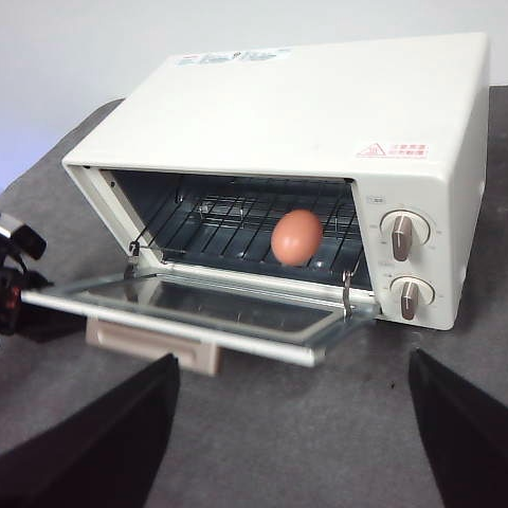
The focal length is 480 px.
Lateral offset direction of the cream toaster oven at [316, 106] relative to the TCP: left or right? right
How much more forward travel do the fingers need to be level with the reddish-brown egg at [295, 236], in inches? 11.5
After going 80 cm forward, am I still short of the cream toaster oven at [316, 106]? nope
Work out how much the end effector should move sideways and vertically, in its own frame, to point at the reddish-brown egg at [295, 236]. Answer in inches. right 0.1; down 2.6
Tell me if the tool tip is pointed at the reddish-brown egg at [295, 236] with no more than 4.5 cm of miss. nope
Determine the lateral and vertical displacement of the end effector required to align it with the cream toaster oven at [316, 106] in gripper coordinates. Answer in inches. right 0.8; up 1.6
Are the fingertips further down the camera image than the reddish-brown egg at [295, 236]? yep
